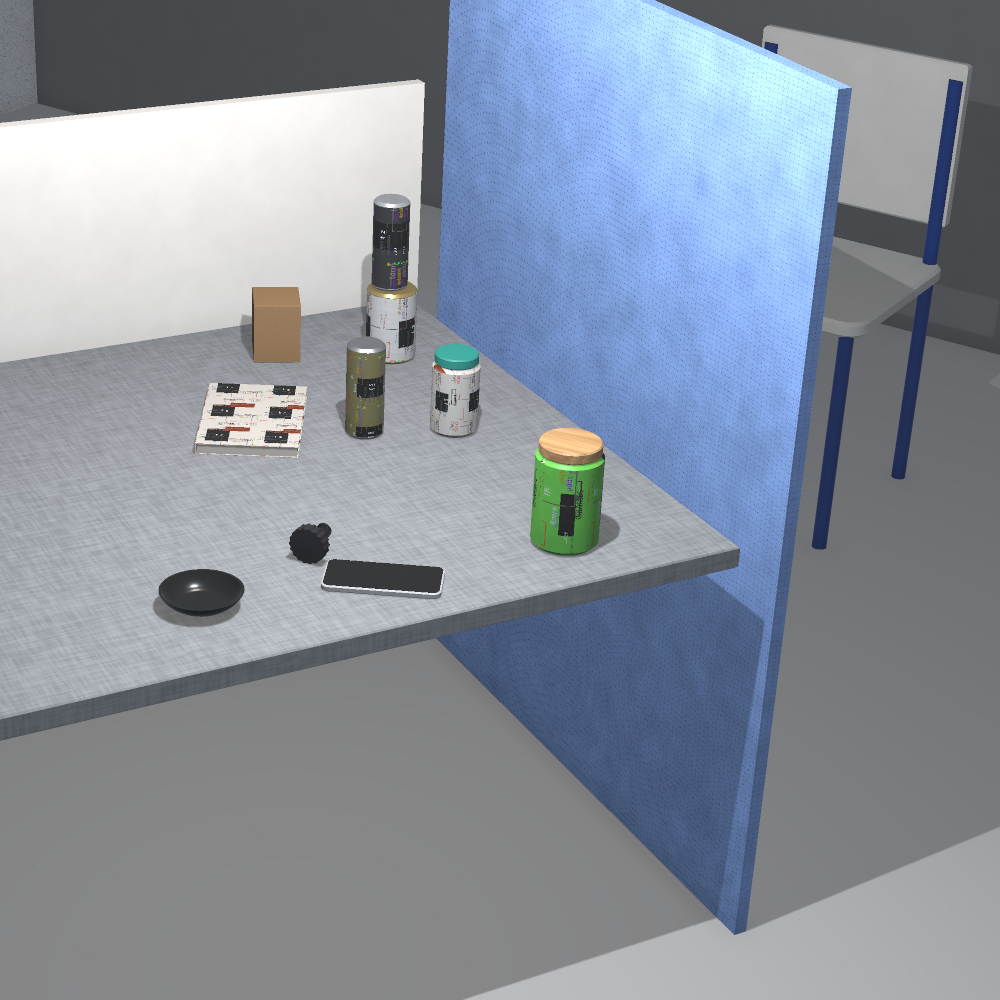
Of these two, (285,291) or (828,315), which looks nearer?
(285,291)

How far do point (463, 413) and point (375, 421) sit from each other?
0.397 ft

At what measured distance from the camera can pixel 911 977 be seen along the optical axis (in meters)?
3.015

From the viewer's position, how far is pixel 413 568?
8.753 ft

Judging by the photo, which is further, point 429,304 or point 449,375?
point 429,304

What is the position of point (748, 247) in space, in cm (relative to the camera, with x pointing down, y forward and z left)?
(-31.6, 274.7, -31.1)

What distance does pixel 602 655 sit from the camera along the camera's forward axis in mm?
3266

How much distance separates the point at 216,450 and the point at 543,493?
49.6 cm

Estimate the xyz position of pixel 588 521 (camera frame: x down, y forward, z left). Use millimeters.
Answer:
(27, 2717, -110)

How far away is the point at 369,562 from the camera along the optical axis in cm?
267.6

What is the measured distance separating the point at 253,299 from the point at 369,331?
176mm

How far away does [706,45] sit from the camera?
9.016 ft

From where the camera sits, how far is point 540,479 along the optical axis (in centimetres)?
270.2

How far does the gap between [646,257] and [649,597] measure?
0.491 metres

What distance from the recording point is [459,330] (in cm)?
348.4

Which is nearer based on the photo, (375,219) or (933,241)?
(375,219)

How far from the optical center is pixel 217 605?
2.571 m
